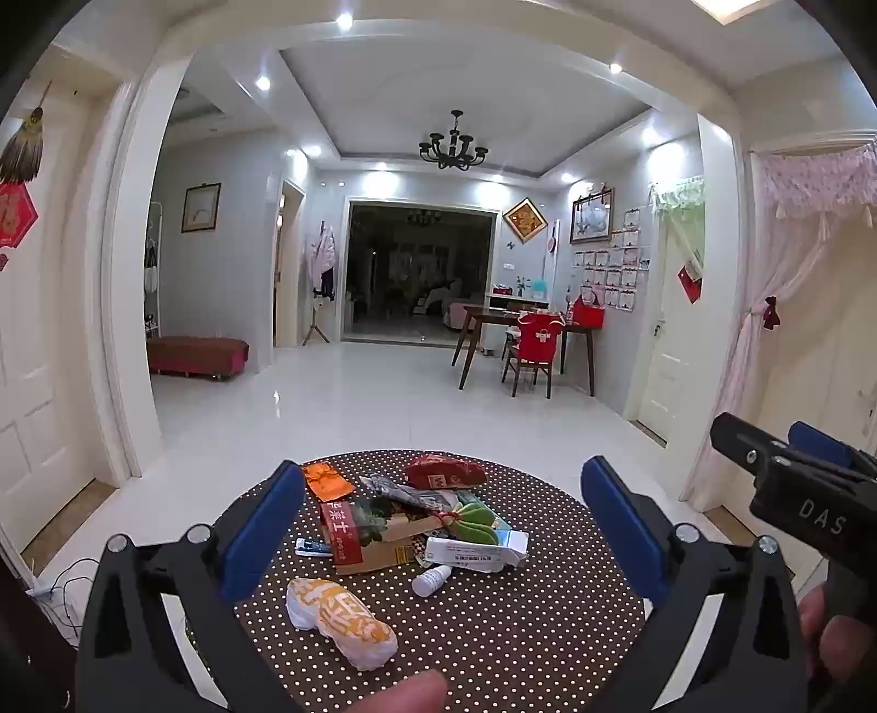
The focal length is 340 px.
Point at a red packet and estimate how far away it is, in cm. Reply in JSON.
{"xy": [445, 472], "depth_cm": 49.4}
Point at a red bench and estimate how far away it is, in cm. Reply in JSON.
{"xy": [198, 357], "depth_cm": 268.6}
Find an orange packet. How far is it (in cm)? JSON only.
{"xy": [328, 480], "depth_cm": 49.3}
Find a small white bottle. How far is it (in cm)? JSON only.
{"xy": [432, 580], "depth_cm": 32.0}
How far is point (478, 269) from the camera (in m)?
5.471
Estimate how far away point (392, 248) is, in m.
5.545
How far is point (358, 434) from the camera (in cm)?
216.4
